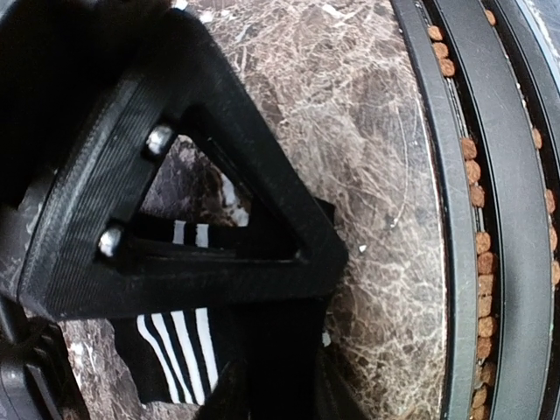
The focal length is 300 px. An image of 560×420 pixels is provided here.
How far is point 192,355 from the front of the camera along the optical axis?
0.113 metres

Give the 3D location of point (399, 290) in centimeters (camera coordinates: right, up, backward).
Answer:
(4.2, -2.6, -9.0)

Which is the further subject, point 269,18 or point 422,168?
point 269,18

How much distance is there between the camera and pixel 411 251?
90mm

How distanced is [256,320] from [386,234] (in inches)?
1.97

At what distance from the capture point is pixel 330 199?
103 millimetres

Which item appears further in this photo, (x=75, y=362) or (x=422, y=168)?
(x=75, y=362)

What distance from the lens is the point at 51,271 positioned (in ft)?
0.135

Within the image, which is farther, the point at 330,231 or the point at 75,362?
the point at 75,362

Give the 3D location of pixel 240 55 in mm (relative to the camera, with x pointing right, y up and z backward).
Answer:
(-15, 71, -124)

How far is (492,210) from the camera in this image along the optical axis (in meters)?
0.083

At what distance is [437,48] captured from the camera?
3.77 inches

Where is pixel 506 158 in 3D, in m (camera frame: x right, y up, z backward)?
(0.080, 0.018, -0.080)

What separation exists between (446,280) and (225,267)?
7.1 centimetres

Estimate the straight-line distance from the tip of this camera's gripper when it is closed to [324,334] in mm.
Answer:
20

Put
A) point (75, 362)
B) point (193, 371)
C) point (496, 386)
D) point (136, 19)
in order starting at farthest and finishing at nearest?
point (75, 362), point (193, 371), point (496, 386), point (136, 19)

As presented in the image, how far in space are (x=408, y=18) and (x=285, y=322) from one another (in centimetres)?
12.5

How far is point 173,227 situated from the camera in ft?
0.405

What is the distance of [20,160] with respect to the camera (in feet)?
0.114

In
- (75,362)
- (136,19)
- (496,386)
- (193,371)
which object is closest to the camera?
(136,19)

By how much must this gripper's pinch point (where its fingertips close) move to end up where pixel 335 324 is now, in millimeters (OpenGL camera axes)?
(19, 15, -4)

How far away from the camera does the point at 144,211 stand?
0.436 ft

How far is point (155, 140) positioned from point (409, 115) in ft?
0.281

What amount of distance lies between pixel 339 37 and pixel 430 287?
101mm

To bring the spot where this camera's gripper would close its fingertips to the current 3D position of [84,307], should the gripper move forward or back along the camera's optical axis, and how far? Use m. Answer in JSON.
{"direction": "back", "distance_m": 0.046}

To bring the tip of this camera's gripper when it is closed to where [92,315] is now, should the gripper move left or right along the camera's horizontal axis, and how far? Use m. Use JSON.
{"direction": "left", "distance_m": 0.036}

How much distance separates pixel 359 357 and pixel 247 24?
0.490ft
